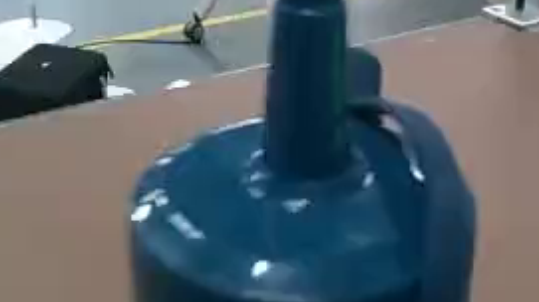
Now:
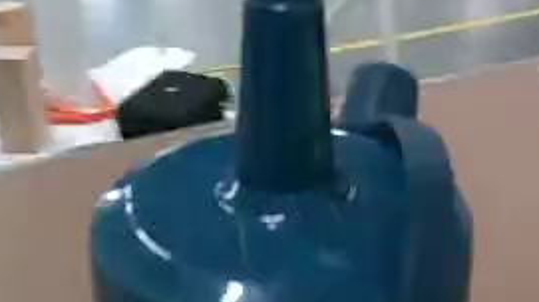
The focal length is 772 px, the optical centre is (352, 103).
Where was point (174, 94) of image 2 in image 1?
[49, 70]
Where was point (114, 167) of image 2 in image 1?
out of view
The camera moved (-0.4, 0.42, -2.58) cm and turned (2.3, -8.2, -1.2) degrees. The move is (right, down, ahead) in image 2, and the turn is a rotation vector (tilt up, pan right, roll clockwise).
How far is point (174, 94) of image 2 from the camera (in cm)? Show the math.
In image 1: (49, 70)
Lens distortion: small
With the camera's turn undone = (49, 70) rotated by (-2.3, 8.2, 1.2) degrees = (171, 97)
Parallax in x = 171 - 174 = -3 px, too small to triangulate
Depth: about 189.2 cm
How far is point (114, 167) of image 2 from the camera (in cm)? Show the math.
In image 1: out of view, so can't triangulate
Depth: about 48.4 cm
